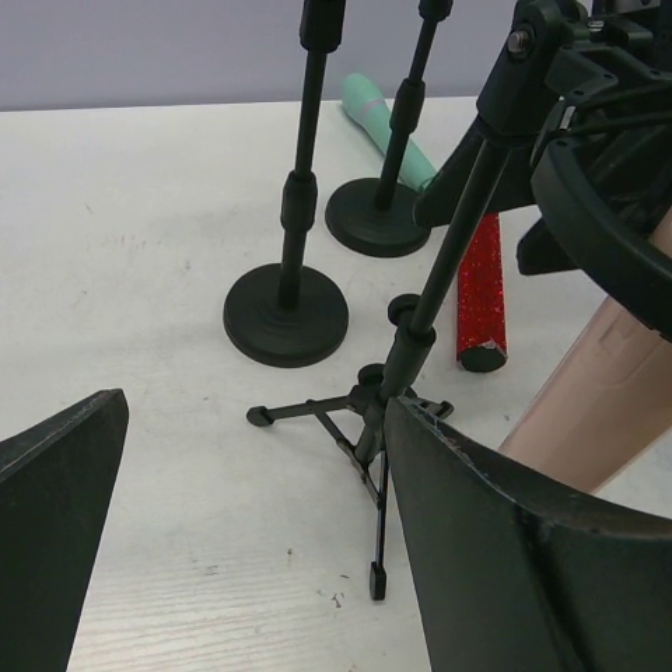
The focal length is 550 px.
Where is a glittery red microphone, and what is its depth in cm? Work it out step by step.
Pixel: (480, 286)
Edges: (458, 293), (503, 293)
Size in the image = 503 − 458 = 45 px
Physical size ≈ 3.7 cm
Depth = focal length × physical size / size in the image = 550 × 3.7 / 45 = 45.2 cm
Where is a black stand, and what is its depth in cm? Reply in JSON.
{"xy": [284, 308], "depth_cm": 47.1}
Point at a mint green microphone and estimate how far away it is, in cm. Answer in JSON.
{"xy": [366, 108], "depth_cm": 64.6}
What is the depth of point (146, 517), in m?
0.377
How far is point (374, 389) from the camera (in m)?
0.331
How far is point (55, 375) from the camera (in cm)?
44.1
